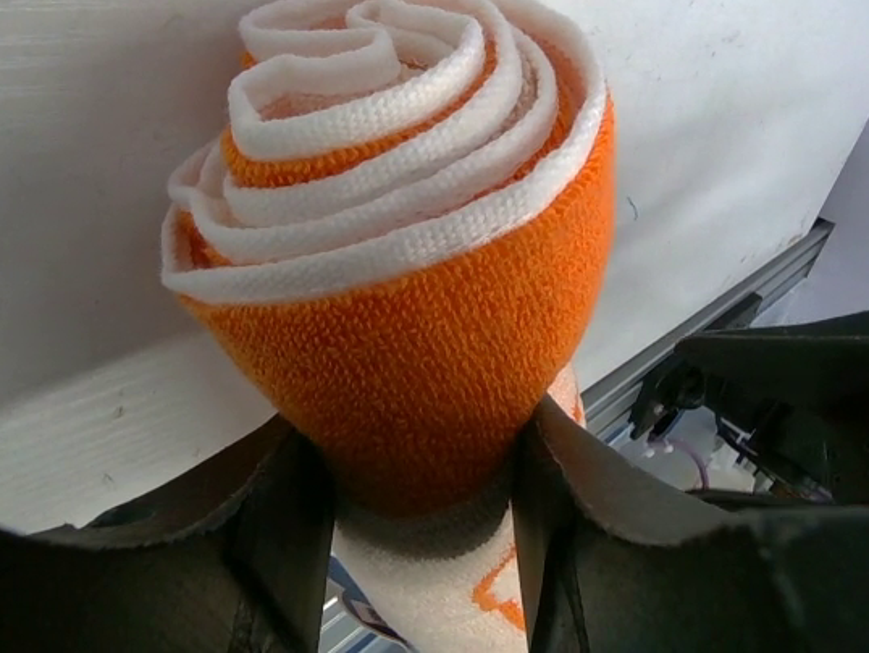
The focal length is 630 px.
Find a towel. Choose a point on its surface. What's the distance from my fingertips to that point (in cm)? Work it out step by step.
Where the fingertips would meet: at (427, 374), depth ≈ 14.8 cm
Towel: at (390, 233), depth ≈ 8.0 cm
Ahead = object depth - fingertip depth = 8.0 - 14.8 = -6.8 cm
Right of the fingertips ≈ -0.1 cm
Down from the fingertips ≈ -2.9 cm
Straight-line distance = sqrt(ahead^2 + right^2 + down^2) = sqrt((-6.8)^2 + (-0.1)^2 + (-2.9)^2) = 7.4 cm
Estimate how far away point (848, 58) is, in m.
0.450
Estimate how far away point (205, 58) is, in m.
0.125
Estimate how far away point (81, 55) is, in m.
0.110
